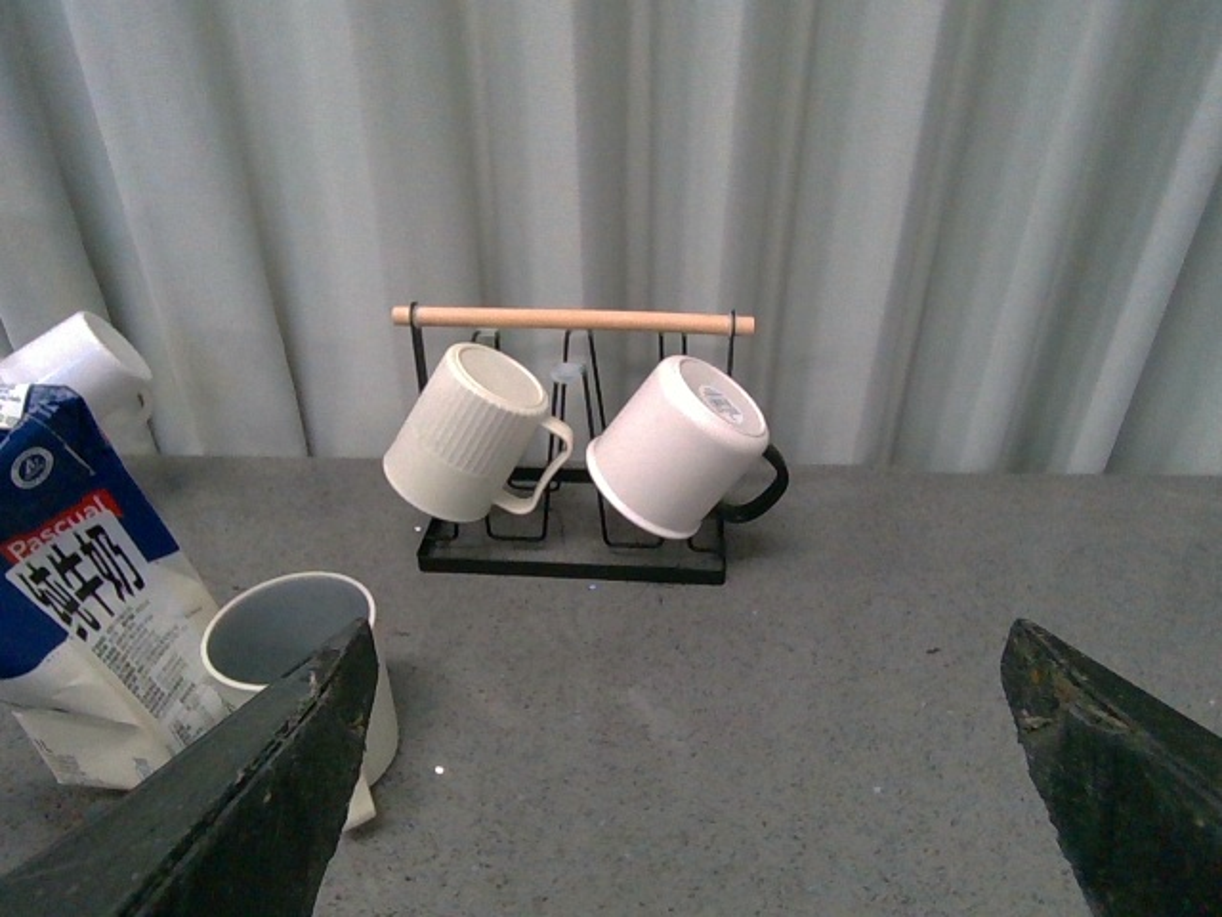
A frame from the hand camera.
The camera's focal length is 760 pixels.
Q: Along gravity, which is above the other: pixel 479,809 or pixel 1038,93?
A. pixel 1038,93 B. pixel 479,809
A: A
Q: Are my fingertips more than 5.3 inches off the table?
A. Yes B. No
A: A
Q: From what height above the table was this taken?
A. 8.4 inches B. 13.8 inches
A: B
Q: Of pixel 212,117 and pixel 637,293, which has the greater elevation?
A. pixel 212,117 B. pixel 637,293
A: A
